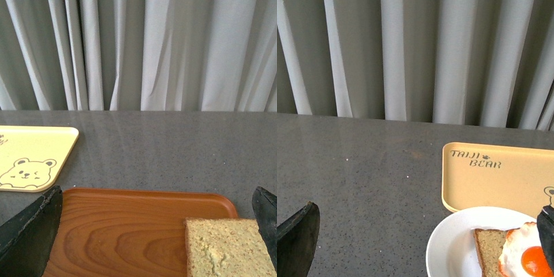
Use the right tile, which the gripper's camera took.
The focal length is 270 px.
If you want to line up with the plate at (453, 261), is it a left or a right move?
right

Along the approach direction, how far is the plate at (453, 261) past the fingertips? (in cm) Number only.
15.9

